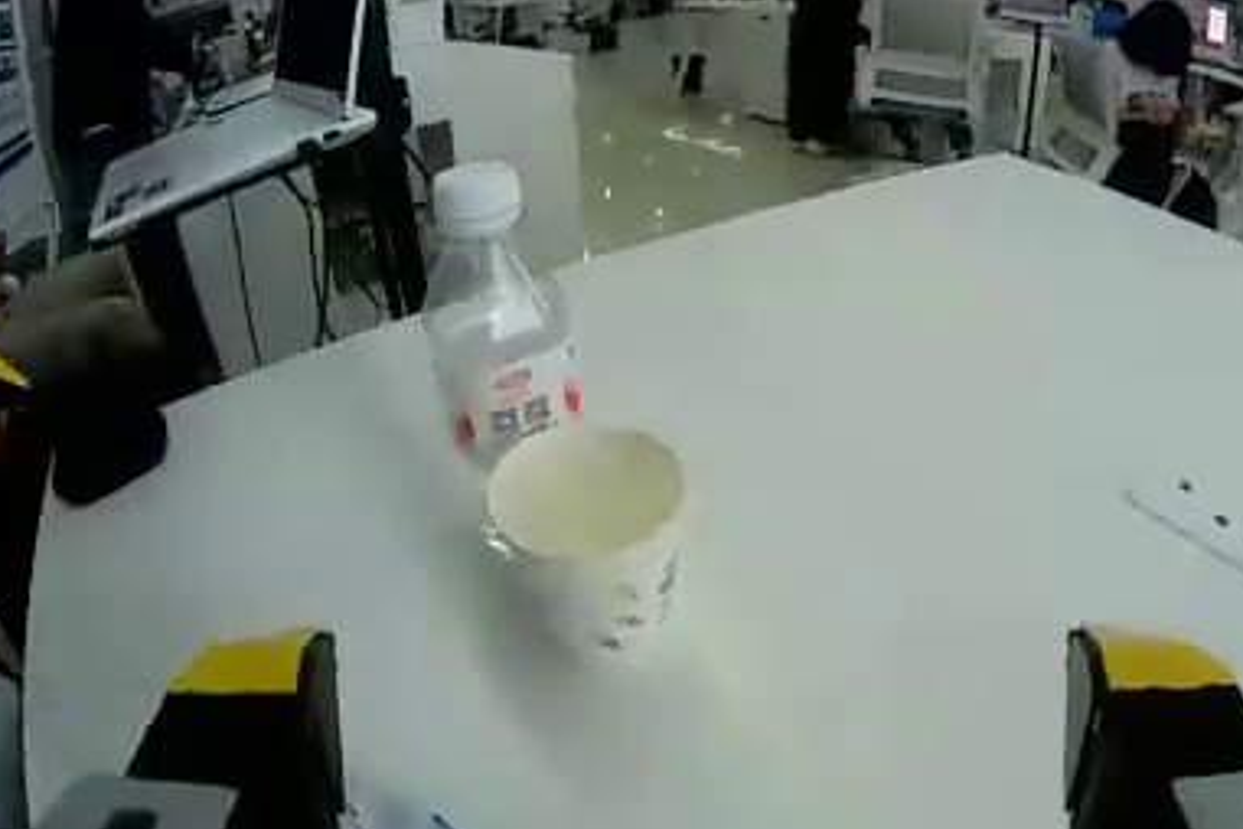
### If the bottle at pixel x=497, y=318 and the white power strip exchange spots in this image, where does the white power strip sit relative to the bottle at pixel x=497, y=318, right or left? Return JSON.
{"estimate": "left"}

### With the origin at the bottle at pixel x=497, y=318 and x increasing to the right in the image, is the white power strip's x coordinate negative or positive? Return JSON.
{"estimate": "positive"}

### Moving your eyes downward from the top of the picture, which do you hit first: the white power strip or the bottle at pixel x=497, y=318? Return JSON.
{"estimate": "the bottle"}

